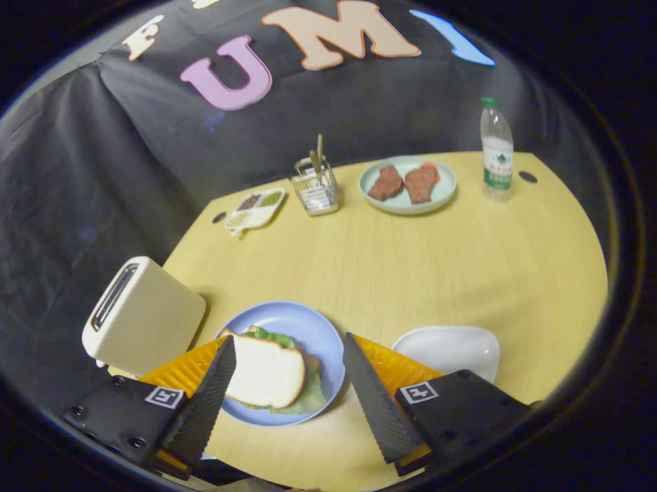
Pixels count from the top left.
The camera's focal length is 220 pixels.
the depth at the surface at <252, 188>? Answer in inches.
27.4 in
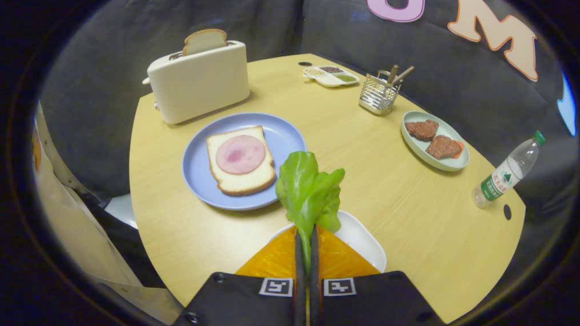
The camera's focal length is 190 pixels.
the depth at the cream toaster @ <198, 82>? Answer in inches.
12.5 in
